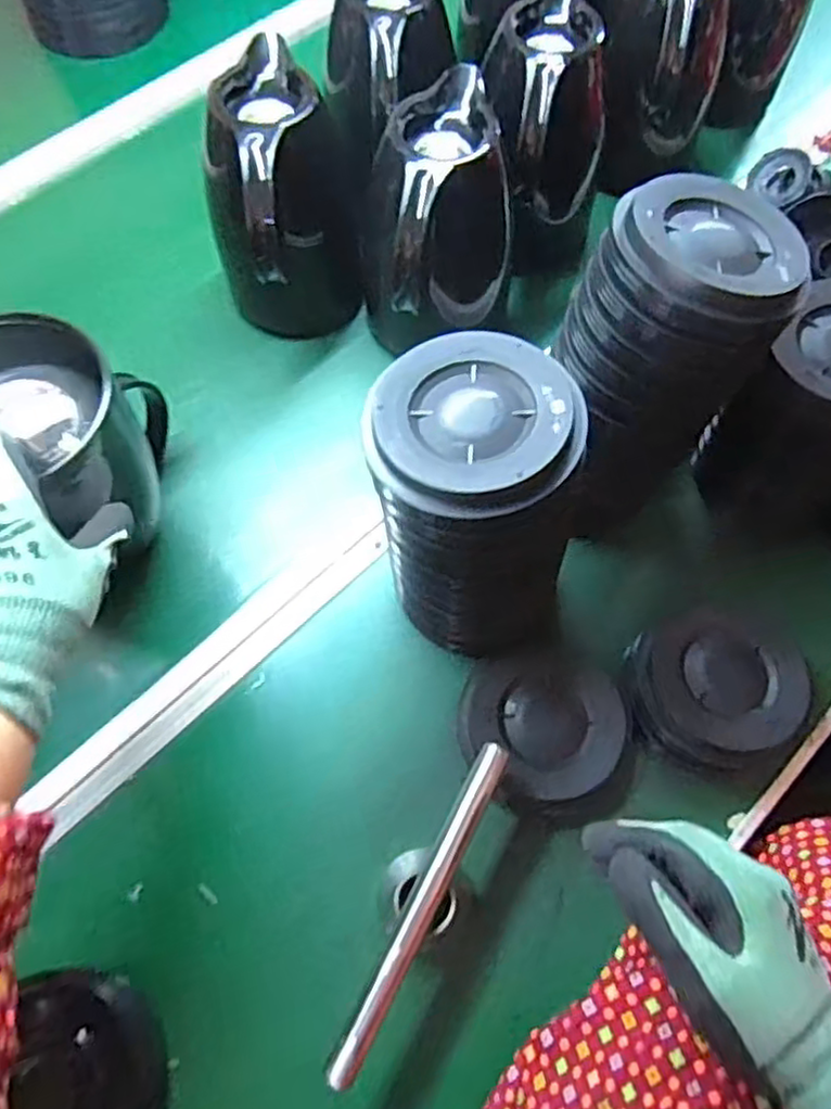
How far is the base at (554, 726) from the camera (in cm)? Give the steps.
Endpoints: (456, 731), (631, 731)
Real size ~ 12.6 cm
Size in the image = 631 - 456 = 175 px
Focal length ~ 750 px
Depth = focal length * real size / size in the image = 750 * 12.6 / 175 = 54.0 cm
